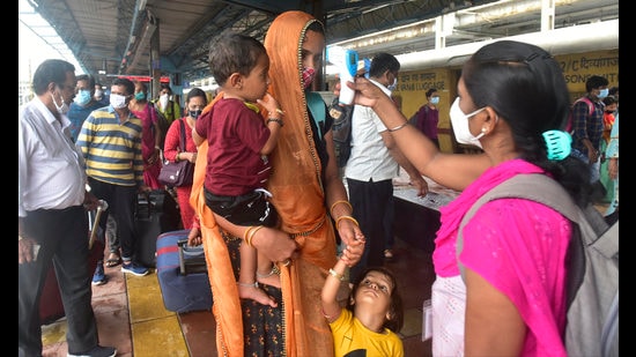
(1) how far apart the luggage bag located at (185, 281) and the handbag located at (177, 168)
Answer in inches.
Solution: 38.4 in.
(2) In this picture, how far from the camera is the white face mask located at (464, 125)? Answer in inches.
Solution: 57.5 in.
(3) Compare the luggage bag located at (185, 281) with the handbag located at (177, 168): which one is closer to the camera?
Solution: The luggage bag.
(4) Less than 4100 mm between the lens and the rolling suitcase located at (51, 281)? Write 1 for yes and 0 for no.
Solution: 1
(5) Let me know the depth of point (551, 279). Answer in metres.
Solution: 1.275 m.
